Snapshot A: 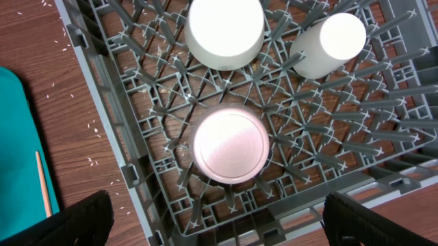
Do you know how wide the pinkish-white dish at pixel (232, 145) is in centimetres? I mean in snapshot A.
That'd be about 10.3 cm.

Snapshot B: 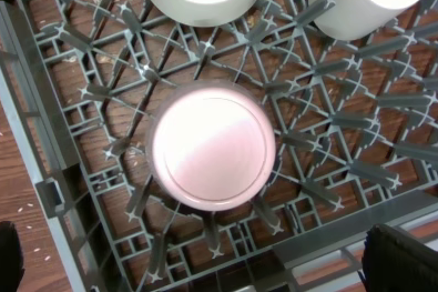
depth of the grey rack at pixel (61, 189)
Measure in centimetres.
About 30.2 cm from the camera.

